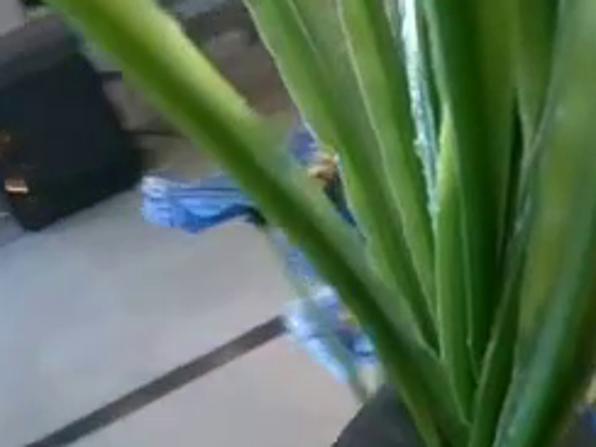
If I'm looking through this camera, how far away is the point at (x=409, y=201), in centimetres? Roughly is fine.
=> Roughly 9 centimetres from the viewpoint.
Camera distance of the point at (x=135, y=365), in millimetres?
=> Close to 2158 millimetres.
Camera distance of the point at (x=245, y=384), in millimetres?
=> Looks like 1946 millimetres.
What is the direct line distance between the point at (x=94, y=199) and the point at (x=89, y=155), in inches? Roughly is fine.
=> It comes to 7 inches.
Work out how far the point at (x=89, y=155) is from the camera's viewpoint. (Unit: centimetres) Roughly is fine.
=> Close to 294 centimetres.
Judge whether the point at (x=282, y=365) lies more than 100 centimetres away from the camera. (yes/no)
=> Yes.
